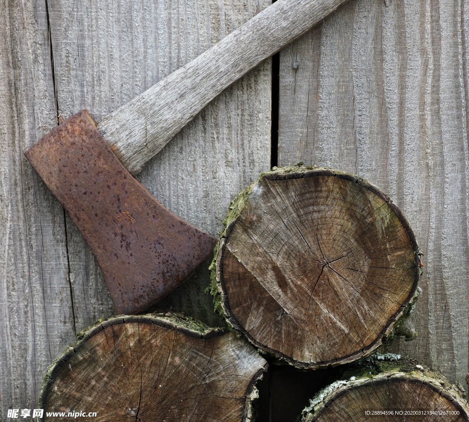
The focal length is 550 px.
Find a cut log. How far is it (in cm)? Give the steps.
Position in the image: (314, 265)
Opposite edges: (218, 241), (415, 293)
Size in pixels = √((415 − 218)² + (293 − 241)²) = 204 px
Real size ≈ 17.0 cm
Depth = focal length × real size / size in pixels = 550 × 17.0 / 204 = 45.8 cm
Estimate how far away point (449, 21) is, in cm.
53.6
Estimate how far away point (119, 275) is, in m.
0.503
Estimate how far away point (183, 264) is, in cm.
50.4
